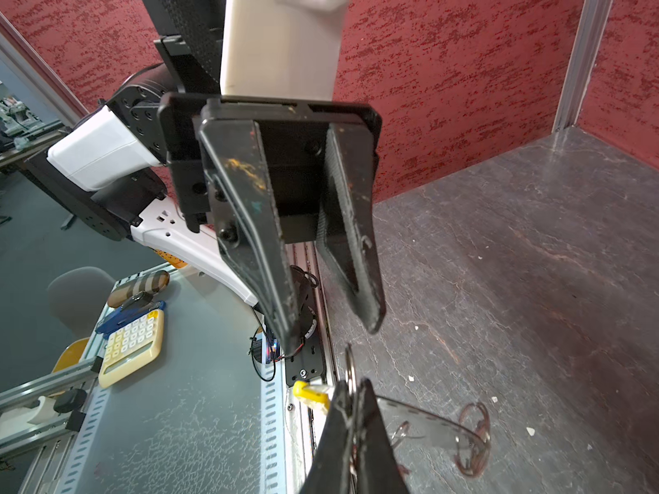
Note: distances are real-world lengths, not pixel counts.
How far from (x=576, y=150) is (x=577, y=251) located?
296mm

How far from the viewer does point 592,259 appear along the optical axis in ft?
1.457

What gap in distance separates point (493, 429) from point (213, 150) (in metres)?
0.445

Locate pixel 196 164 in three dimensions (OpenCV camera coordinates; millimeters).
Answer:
(-64, -38, 139)

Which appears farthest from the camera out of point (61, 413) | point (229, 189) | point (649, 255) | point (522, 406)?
point (61, 413)

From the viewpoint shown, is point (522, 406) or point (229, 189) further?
point (522, 406)

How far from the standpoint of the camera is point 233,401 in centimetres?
50.2

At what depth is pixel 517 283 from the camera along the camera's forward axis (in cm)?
46.1

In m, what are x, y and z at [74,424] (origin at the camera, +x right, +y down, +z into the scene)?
(-0.480, 0.315, 0.569)

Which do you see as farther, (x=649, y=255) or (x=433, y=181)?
(x=433, y=181)

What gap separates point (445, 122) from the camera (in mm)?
652

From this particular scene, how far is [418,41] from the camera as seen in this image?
0.534 meters

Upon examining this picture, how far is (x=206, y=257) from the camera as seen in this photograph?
40.9cm

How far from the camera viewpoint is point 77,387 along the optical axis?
2.096 feet

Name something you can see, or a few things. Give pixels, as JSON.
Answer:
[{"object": "keyring", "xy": [349, 367]}]

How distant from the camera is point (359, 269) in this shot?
10.2 centimetres

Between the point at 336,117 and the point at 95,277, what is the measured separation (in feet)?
3.526
